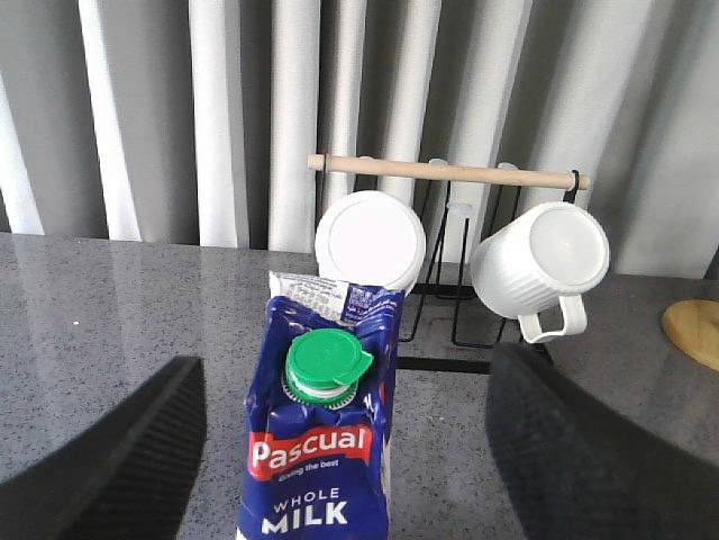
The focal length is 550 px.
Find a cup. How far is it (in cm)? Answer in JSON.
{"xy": [537, 264], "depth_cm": 41.6}
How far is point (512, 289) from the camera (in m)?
0.449
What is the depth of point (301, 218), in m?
0.648
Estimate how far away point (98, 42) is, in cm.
54.5
